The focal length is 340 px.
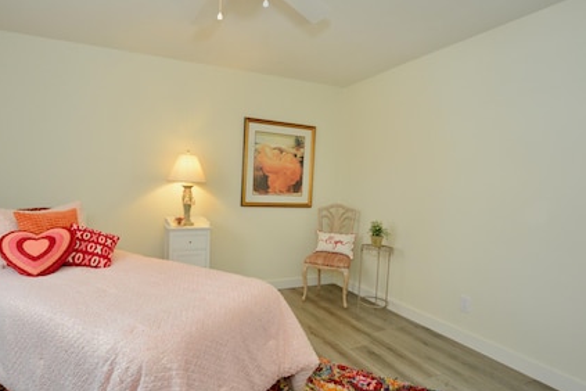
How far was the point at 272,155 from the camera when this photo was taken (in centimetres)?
367

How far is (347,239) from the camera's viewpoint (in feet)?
11.5

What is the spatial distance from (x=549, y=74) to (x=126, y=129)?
10.5 ft

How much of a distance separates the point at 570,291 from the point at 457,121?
4.56 feet

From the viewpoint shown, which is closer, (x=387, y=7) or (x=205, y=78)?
(x=387, y=7)

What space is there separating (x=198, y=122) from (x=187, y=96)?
0.27m

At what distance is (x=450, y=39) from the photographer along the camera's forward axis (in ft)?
9.08

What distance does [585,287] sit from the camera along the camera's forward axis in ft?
6.99

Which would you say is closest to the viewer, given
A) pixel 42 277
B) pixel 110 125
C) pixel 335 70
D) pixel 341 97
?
pixel 42 277

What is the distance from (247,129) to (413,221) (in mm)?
1854

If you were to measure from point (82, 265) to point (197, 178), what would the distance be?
1316 millimetres

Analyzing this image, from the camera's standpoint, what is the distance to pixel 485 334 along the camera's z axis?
259 centimetres

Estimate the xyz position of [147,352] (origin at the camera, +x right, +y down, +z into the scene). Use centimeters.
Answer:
(-47, 51, 102)

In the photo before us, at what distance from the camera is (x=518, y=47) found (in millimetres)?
2471

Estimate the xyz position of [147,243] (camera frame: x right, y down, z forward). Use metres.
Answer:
(-1.43, 0.47, 3.11)

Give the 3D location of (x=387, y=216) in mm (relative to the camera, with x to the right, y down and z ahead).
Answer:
(908, 219, 3441)

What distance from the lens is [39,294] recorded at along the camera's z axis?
139cm

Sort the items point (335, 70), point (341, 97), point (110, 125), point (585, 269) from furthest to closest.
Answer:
point (341, 97), point (335, 70), point (110, 125), point (585, 269)

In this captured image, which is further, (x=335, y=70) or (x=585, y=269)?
(x=335, y=70)

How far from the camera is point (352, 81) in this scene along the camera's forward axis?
12.5 feet

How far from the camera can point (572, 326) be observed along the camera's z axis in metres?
2.17

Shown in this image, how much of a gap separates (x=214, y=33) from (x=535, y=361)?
10.5 feet

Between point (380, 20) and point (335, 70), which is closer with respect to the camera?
point (380, 20)
